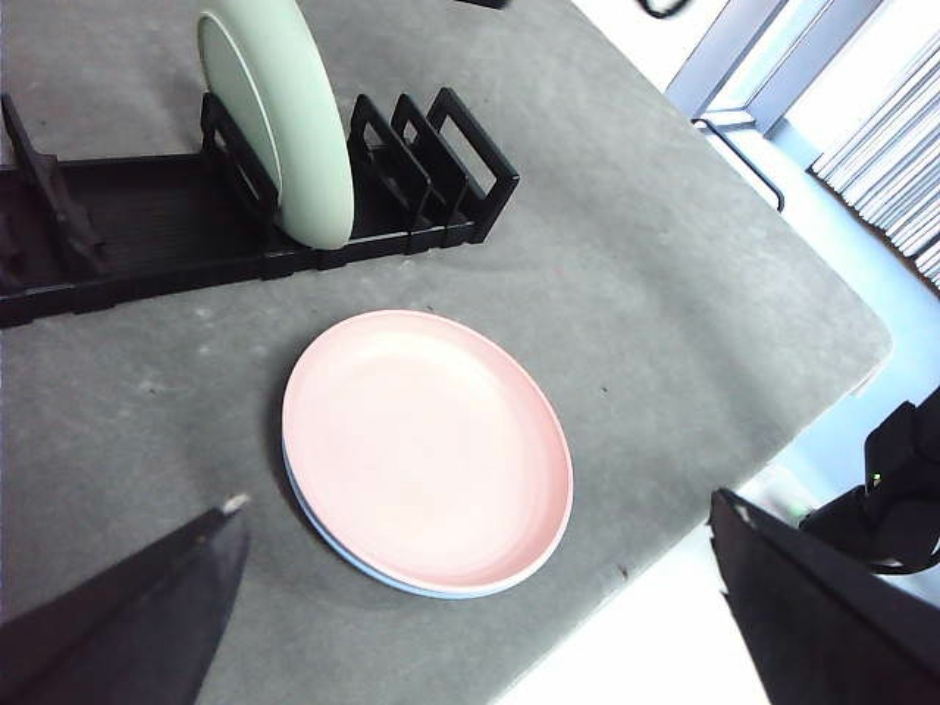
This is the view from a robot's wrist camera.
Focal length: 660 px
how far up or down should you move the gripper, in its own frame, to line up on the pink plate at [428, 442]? down by 14.8 cm
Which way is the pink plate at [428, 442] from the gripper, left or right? left
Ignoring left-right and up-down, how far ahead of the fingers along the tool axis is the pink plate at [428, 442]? approximately 30.3 cm
